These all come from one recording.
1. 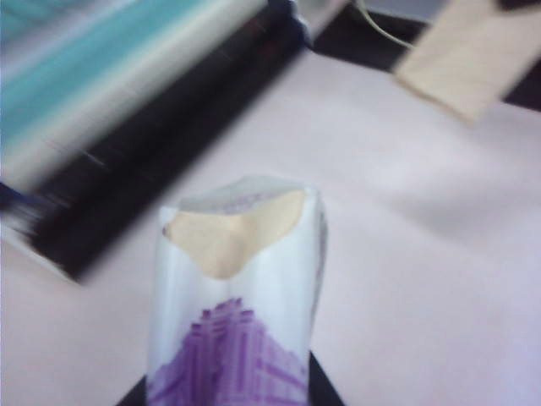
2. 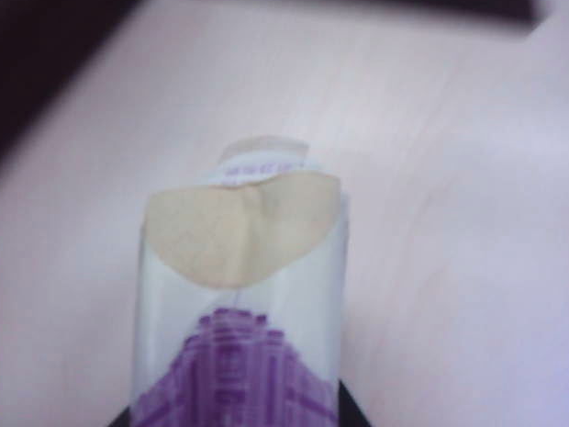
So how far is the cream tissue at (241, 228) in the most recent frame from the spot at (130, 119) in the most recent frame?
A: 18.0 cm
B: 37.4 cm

A

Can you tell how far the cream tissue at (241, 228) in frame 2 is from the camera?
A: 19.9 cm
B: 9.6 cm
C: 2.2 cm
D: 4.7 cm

B

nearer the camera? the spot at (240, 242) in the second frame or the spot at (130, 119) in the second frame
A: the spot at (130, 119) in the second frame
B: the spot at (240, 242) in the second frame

B

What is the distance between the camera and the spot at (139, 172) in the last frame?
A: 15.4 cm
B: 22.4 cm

B

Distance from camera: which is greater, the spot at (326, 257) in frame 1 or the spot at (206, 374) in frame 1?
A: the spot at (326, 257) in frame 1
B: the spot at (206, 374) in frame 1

A

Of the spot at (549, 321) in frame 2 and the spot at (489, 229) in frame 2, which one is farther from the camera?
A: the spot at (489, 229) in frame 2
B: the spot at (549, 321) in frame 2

A

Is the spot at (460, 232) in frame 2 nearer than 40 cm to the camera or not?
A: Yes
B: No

A

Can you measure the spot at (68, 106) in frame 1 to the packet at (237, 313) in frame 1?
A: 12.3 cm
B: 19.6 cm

B

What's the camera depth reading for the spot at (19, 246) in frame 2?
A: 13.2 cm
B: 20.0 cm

B

